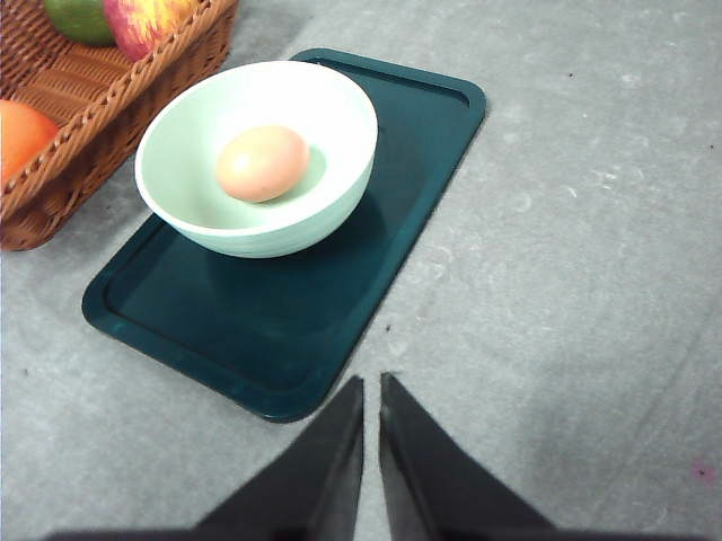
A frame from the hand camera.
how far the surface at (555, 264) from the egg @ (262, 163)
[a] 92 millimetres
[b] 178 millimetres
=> b
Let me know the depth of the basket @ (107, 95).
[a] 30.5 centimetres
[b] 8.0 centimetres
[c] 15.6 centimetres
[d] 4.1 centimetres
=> a
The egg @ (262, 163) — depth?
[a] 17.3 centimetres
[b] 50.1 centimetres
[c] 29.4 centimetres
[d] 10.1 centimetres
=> c
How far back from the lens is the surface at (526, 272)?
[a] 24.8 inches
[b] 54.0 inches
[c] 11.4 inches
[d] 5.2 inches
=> c
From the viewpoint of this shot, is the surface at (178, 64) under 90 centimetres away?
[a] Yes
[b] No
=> a
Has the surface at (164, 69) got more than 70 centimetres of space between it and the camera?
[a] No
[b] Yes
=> a
